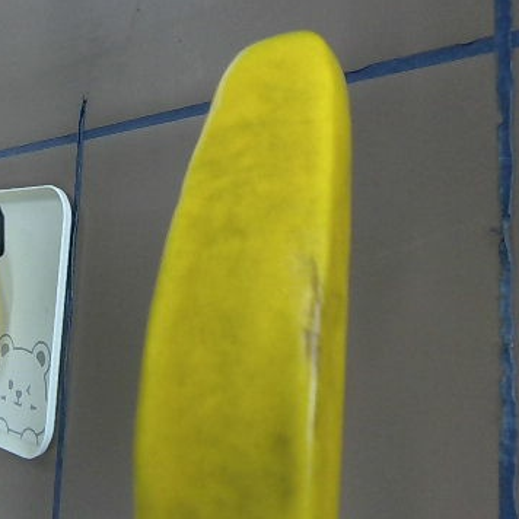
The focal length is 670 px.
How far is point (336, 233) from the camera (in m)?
0.129
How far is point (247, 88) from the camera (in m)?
0.151
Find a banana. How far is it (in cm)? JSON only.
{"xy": [241, 385], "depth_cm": 11.8}
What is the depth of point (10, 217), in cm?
74.5
